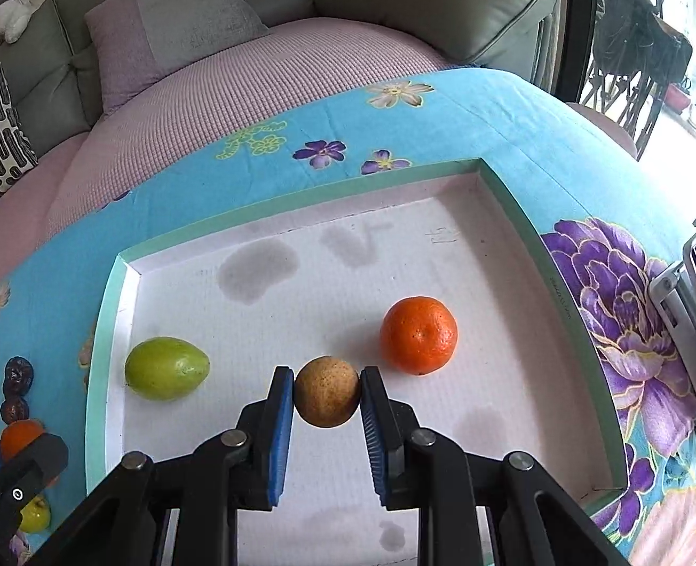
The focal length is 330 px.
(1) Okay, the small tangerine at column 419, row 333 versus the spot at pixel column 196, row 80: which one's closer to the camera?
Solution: The small tangerine at column 419, row 333 is closer.
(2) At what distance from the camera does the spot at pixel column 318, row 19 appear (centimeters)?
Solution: 60.6cm.
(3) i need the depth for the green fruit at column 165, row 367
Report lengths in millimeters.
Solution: Roughly 157mm.
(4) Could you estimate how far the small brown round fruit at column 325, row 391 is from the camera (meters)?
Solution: It's about 0.111m away.
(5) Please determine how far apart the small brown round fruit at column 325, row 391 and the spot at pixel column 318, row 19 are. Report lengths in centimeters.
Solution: It comes to 84.5cm.
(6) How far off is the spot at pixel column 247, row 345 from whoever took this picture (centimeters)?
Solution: The spot at pixel column 247, row 345 sits about 19.4cm away.
